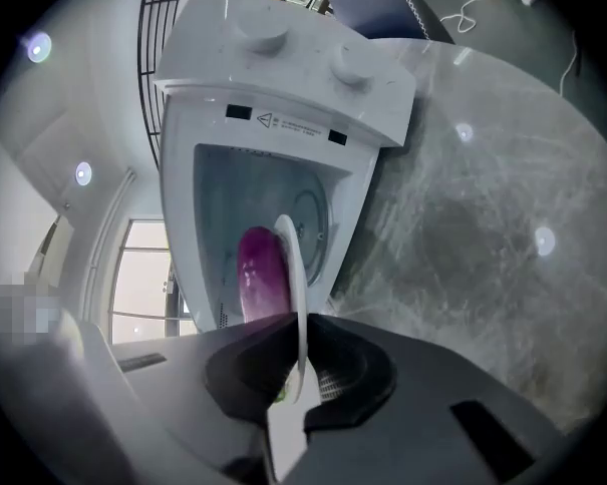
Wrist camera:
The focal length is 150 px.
what depth is the round tray at column 314, row 219 at
A: 6.5 in B: 10.6 in C: 17.3 in D: 28.1 in

B

How far back from the lens is the point at column 445, row 192?
A: 4.5 in B: 2.5 in

A

Of the point at column 316, row 136 and the point at column 207, row 286, which is a longer way from the camera?
A: the point at column 316, row 136 B: the point at column 207, row 286

B

What's the range from the camera to the point at column 325, row 240?
A: 6.3 in B: 9.4 in

B

